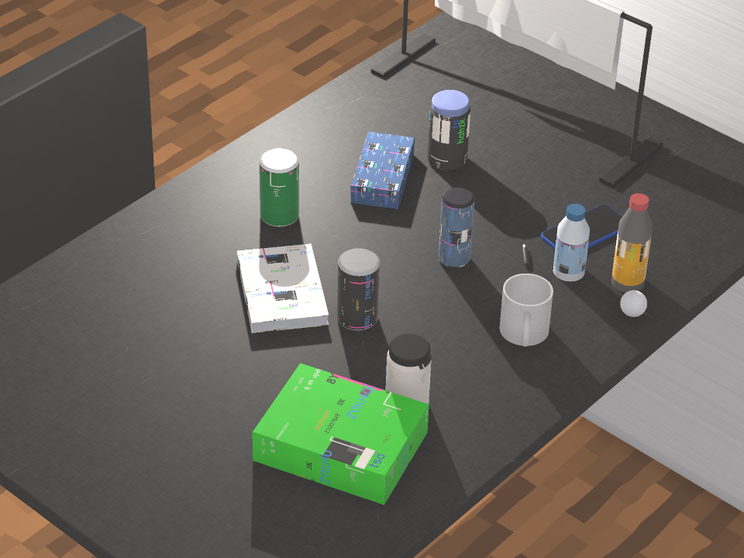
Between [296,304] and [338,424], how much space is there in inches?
12.65

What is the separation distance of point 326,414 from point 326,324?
273mm

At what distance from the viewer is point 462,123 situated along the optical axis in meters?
3.426

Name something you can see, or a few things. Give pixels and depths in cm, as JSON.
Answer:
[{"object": "book", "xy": [282, 288], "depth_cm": 320.7}, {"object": "ball", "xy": [633, 303], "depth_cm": 317.9}]

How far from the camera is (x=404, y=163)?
3443 millimetres

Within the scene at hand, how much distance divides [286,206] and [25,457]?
0.664m

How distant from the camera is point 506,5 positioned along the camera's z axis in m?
3.503

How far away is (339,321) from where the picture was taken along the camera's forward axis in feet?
10.408

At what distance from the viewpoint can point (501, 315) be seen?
3.149m

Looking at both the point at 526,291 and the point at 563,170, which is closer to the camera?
the point at 526,291

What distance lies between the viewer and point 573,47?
345.1 centimetres

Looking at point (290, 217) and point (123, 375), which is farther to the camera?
point (290, 217)

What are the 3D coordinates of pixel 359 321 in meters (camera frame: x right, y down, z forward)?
(-0.020, 0.067, 3.148)

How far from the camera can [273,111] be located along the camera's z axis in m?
5.087

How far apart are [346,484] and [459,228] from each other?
54.4cm

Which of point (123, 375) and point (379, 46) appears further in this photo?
point (379, 46)

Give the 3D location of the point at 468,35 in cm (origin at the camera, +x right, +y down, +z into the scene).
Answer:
(18.6, -46.9, 382.2)

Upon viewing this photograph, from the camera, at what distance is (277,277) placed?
3.228 meters
